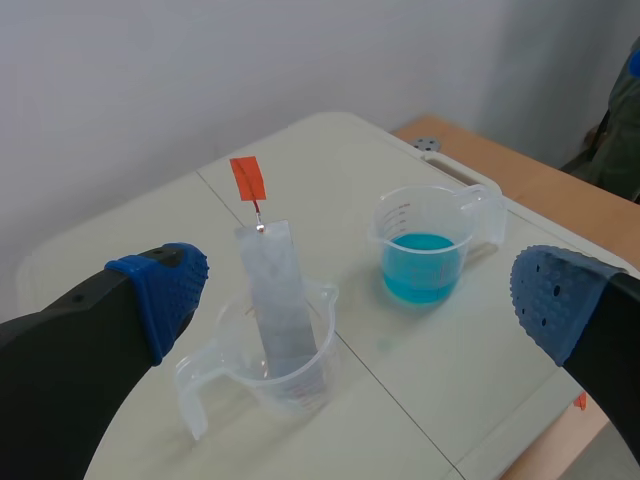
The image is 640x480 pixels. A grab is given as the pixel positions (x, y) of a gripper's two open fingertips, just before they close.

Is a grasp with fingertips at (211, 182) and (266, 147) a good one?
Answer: No

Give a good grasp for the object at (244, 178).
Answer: [[228, 202], [280, 191]]

